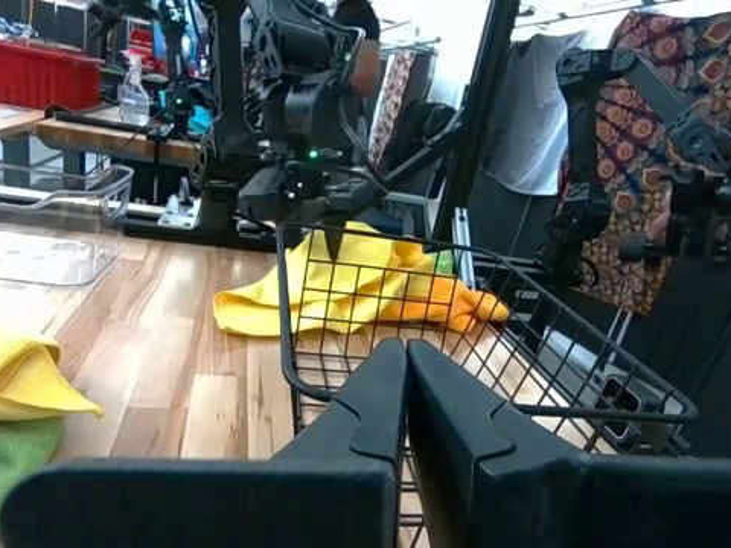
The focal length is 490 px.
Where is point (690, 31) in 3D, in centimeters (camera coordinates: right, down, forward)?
(153.0, -114.3, 230.5)

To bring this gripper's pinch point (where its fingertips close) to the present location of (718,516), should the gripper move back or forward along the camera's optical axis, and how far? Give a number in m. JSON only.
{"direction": "back", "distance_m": 0.074}

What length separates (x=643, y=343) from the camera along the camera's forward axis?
2.465m

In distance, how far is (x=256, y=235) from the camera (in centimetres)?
77.3

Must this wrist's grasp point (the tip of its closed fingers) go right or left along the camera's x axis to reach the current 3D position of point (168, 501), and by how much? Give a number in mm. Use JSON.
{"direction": "left", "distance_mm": 24}

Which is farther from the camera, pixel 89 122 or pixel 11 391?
pixel 89 122

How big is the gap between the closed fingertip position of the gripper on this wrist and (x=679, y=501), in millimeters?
76

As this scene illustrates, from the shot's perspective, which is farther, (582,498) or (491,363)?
(491,363)

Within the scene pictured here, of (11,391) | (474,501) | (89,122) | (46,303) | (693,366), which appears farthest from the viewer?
(693,366)

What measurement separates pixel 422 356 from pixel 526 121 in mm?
3627

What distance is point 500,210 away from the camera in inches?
140.55

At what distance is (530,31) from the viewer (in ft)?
11.372

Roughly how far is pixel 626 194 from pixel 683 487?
289.3 cm

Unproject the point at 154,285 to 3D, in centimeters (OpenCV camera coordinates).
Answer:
(-24.8, 1.3, 57.9)

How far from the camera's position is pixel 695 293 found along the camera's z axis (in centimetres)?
219.7

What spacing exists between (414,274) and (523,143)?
3.100 m

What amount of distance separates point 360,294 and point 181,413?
0.859ft

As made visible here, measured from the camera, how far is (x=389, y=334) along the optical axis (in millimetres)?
580

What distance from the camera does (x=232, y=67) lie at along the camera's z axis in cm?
66.5

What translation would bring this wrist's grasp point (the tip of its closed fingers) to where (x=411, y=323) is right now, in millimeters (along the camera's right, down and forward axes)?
(48, 42, 506)

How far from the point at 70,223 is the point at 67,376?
0.217 meters

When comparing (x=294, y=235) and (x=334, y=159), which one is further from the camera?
(x=294, y=235)

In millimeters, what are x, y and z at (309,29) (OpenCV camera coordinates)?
(-60, -262, 528)

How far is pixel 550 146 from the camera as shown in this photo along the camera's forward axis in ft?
10.238

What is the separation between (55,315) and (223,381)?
189 millimetres

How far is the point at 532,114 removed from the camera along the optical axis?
3336 millimetres

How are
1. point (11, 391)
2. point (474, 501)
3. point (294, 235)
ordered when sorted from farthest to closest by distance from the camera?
point (294, 235), point (11, 391), point (474, 501)
